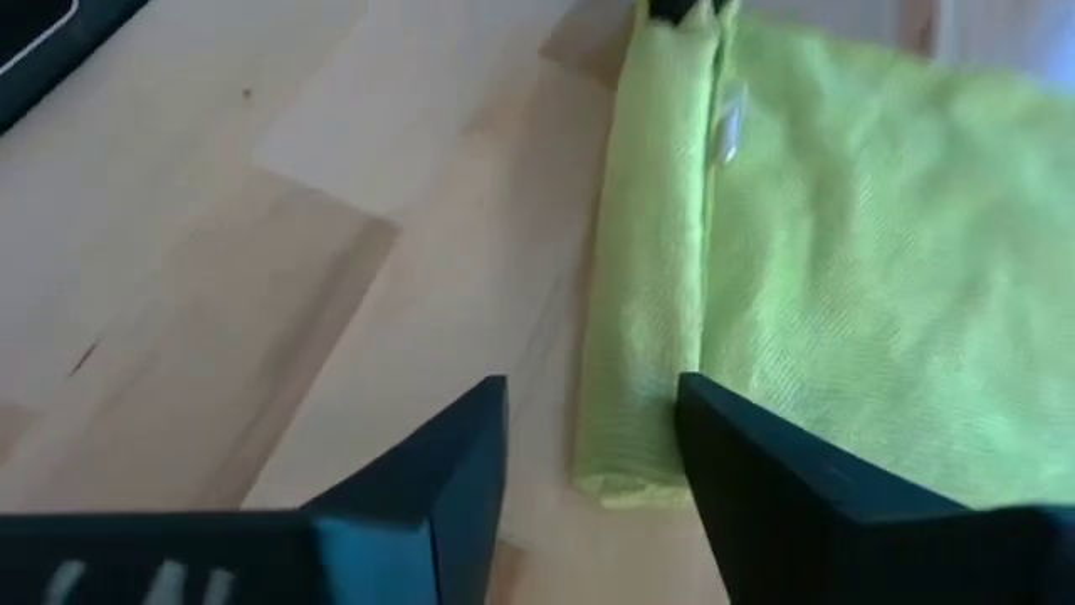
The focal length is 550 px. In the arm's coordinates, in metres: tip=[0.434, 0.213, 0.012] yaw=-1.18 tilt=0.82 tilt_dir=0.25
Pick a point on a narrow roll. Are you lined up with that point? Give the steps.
Narrow roll: pixel (647, 288)
Spot straight below the gripper: (593, 398)
Error right in the picture ~ 0.010 m
Error up in the picture ~ 0.022 m
Picture right, in the arm's axes = (cos(yaw), sin(yaw)) = (cos(-1.18), sin(-1.18)) = (0.381, -0.925)
Picture up, in the arm's axes = (-sin(yaw), cos(yaw)) = (0.925, 0.381)
Move = error right * picture right + error up * picture up = 0.010 * (0.381, -0.925) + 0.022 * (0.925, 0.381) = (0.024, -0.001) m
New position = tip + move = (0.434, 0.213) + (0.024, -0.001) = (0.458, 0.212) m
Length of the move = sqrt(0.024**2 + (-0.001)**2) = 0.024 m
Lined up (within 0.02 m)? 0.024 >= 0.02, so no
